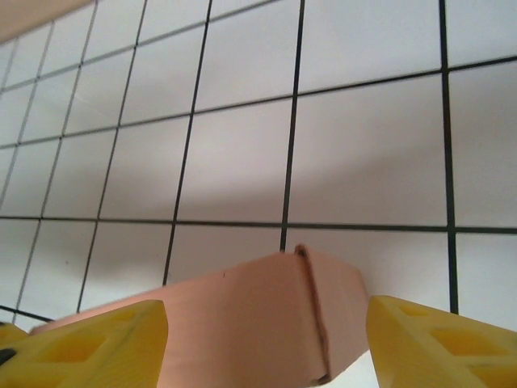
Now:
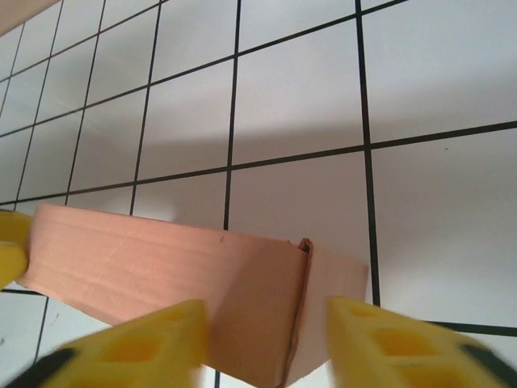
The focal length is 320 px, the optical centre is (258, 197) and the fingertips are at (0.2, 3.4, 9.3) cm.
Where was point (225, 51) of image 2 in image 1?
[281, 89]
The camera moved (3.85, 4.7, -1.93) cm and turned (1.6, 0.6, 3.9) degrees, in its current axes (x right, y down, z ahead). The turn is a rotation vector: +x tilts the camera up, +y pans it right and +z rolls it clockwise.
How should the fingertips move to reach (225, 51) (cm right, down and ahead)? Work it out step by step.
Same point in image 1: (281, 89)
Lens distortion: small
Without the rotation = (281, 89) rotated by (-1.6, -0.6, -3.9) degrees = (270, 98)
Shift in y = 98 - 51 = 47 px
Pixels from centre = 98 - 197 = -99 px
Depth = (focal length * move down - pixels from centre * move ahead) / shift = (320 * 4.7 - (-99) * (-1.93)) / 47 = (1504 - 191.07) / 47 = 1312.93 / 47 = 27.9 cm
Right of the camera = (x - centre x) * depth / focal length = (225 - 258) * 27.9 / 320 = -2.9 cm
Down from the camera = (y - centre y) * depth / focal length = (51 - 197) * 27.9 / 320 = -12.7 cm
From the fingertips = (right, down, depth) - fingertips = (-2.9, -12.7, 27.9) - (0.2, 3.4, 9.3) = (-3.1, -16.1, 18.6) cm
Between the fingers? no
